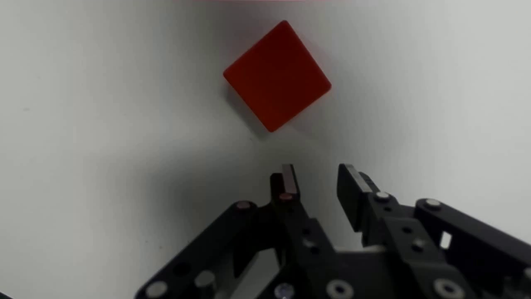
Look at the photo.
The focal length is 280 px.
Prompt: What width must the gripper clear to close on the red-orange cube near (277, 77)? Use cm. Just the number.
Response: 5.0

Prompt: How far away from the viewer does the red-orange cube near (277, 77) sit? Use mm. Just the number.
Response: 174

